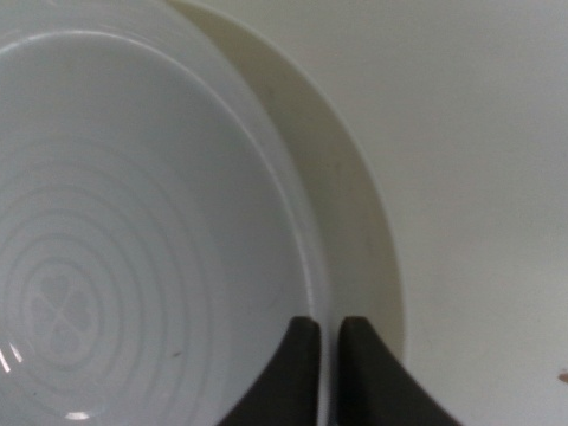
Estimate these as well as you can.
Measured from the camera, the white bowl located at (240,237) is 15.5 cm away.
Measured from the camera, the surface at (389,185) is 15.7 cm away.
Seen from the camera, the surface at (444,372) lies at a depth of 15.3 cm.
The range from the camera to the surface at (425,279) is 15.4 cm.
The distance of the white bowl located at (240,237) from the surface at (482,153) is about 7.2 cm.
